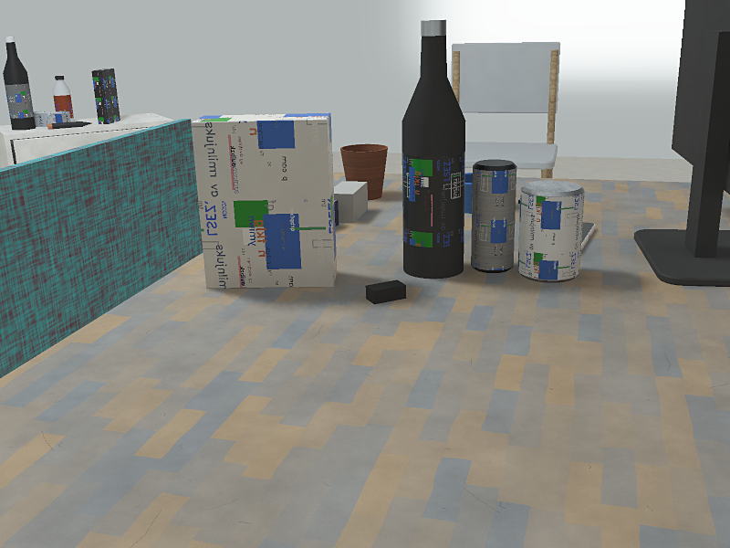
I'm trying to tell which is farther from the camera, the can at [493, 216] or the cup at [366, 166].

the cup

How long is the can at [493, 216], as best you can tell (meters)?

0.137 meters

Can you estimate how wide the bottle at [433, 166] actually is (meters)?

0.073 meters

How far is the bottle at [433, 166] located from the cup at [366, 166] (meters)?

0.439 meters

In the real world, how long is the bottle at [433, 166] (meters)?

0.300 meters

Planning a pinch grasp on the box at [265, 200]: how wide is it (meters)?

0.157 meters

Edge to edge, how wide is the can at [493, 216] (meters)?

0.052 meters

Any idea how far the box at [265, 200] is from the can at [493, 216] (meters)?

0.273 meters

